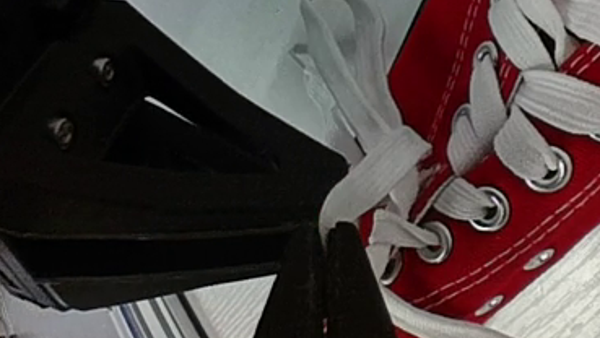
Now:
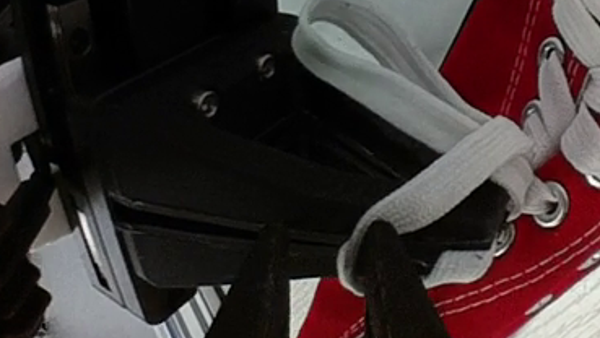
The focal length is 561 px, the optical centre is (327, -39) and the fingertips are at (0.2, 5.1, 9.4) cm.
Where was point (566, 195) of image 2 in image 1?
[505, 200]
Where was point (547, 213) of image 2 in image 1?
[485, 218]
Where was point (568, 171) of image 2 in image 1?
[504, 175]
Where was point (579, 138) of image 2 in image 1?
[514, 142]
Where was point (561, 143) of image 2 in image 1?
[495, 148]
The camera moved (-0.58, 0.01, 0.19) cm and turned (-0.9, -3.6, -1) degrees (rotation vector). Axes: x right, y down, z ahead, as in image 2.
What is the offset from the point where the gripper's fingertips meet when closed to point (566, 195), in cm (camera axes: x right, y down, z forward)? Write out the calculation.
Same point in image 1: (505, 200)
Lens distortion: too large to triangulate
Depth by eye ≈ 10.3 cm
Right of the camera ≈ 5.0 cm
Down from the camera ≈ 4.9 cm
From the fingertips = (right, down, depth) - fingertips = (5.0, 4.9, 10.3) - (0.2, 5.1, 9.4) = (4.8, -0.2, 0.9) cm
Between the fingers? maybe
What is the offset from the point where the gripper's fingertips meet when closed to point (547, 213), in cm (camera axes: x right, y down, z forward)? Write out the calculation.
Same point in image 1: (485, 218)
Lens distortion: too large to triangulate
Depth by eye ≈ 10.5 cm
Right of the camera ≈ 4.7 cm
Down from the camera ≈ 5.4 cm
From the fingertips = (right, down, depth) - fingertips = (4.7, 5.4, 10.5) - (0.2, 5.1, 9.4) = (4.5, 0.3, 1.1) cm
Between the fingers? maybe
